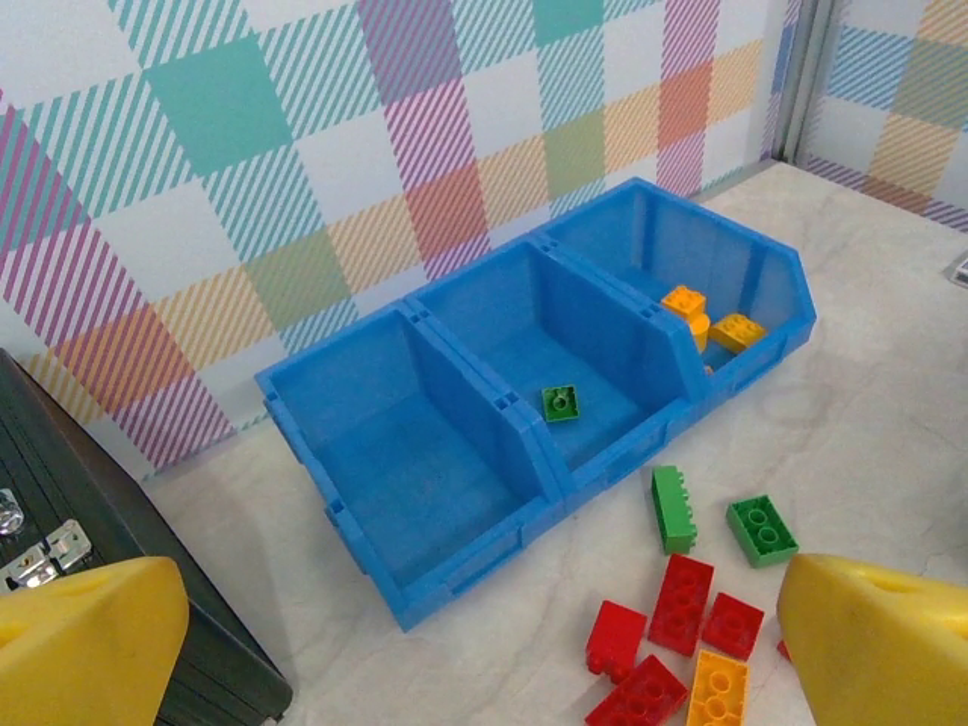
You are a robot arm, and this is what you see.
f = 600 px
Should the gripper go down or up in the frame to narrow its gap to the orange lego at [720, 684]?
Down

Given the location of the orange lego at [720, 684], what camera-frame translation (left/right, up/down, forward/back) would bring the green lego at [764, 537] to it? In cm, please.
6.2 cm to the left / 7.6 cm down / 6.9 cm back

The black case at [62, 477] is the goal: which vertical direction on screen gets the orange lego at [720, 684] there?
Up

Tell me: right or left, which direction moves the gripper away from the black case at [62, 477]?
Right

